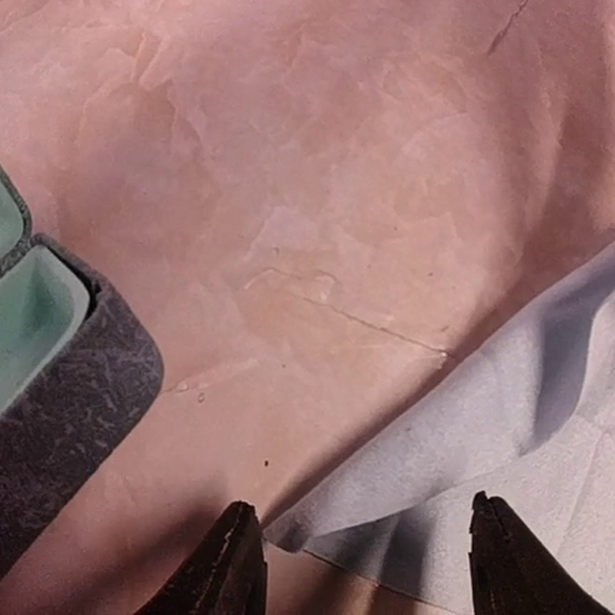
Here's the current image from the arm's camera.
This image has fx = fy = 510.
Tell me the end-effector-frame translation to the case at column 40, row 400.
A. 4.0 centimeters left / 5.1 centimeters up / 2.3 centimeters back B. 4.0 centimeters right / 5.1 centimeters up / 2.3 centimeters back C. 4.0 centimeters right / 5.1 centimeters down / 2.3 centimeters back D. 4.0 centimeters left / 5.1 centimeters down / 2.3 centimeters back
=> A
How far are you from the cloth at column 614, row 415? Measure from the fingertips.
A. 8.5 centimeters B. 26.1 centimeters C. 4.9 centimeters D. 14.9 centimeters
=> A
